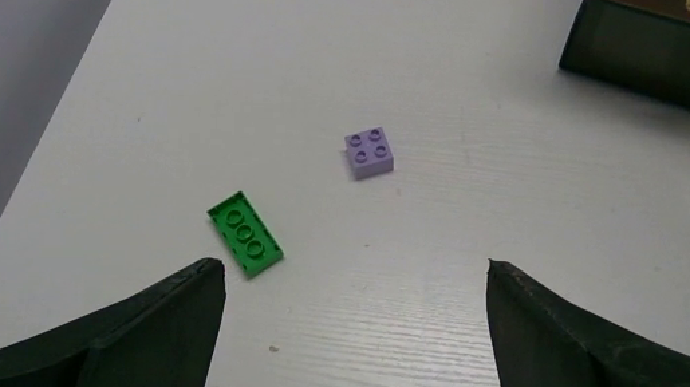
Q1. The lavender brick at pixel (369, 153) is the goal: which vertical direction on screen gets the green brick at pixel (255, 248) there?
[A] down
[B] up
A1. [B] up

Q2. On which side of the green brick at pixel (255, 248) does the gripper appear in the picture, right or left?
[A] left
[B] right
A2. [B] right

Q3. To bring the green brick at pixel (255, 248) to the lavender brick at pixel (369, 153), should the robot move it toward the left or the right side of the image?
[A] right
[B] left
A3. [A] right

